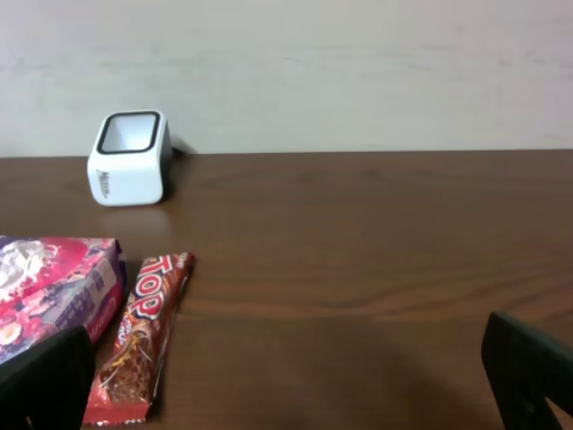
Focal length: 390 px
the red-orange chocolate bar L/R ... left
axial distance tip to the red-orange chocolate bar (cm) ... 13.9
